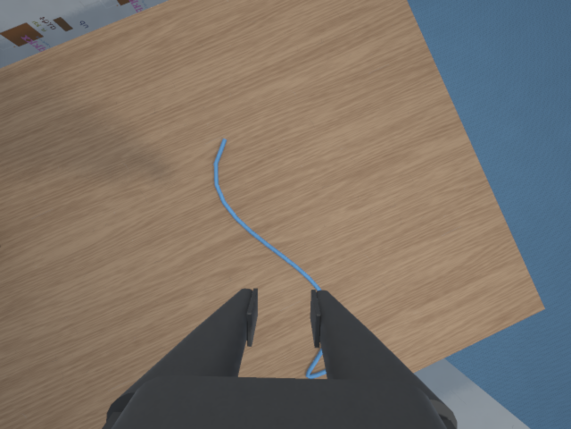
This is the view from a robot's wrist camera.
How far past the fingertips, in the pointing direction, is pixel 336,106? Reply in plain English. 0.227 metres from the fingertips.
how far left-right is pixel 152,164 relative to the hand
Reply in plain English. 0.161 metres left or so.
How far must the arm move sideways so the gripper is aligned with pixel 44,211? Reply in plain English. Maybe 0.286 metres left.
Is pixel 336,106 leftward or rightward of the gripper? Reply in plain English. Right, no doubt.
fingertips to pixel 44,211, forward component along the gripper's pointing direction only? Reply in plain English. Around 0.185 metres forward.
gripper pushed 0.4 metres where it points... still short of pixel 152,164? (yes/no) No.
